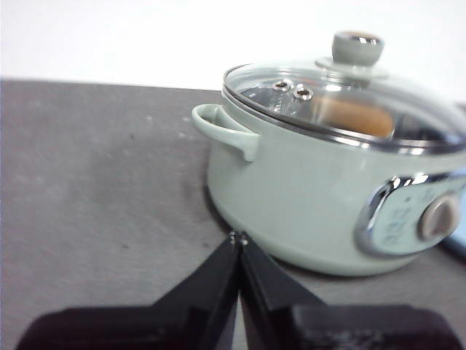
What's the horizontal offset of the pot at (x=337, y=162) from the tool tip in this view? right: 7.0 centimetres
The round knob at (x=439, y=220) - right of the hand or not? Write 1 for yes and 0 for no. 1
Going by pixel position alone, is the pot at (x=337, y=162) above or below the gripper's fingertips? above
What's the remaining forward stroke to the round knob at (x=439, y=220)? 10.6 centimetres
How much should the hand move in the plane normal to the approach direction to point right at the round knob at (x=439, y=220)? right: 15.0 centimetres, down: 4.7 centimetres
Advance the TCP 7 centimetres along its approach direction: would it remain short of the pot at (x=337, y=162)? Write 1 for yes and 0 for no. 1
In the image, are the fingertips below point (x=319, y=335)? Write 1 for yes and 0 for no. 0
